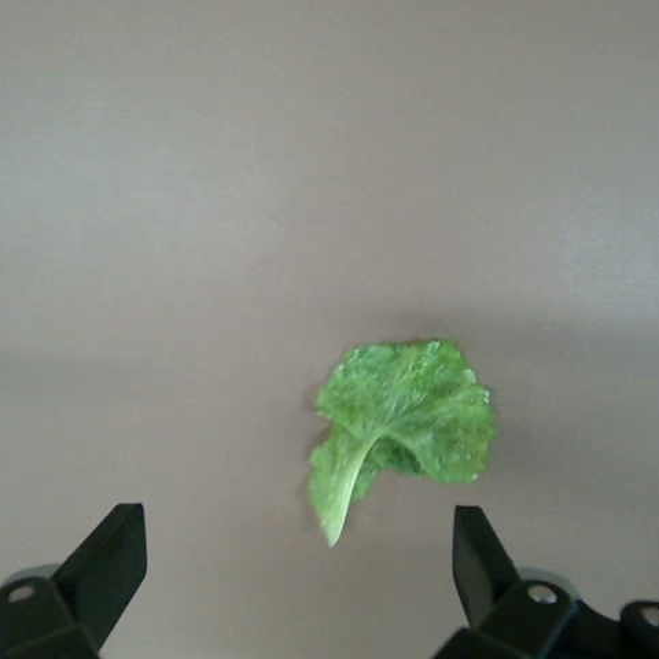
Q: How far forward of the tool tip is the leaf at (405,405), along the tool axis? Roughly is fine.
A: 23 centimeters
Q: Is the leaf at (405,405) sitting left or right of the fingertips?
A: right
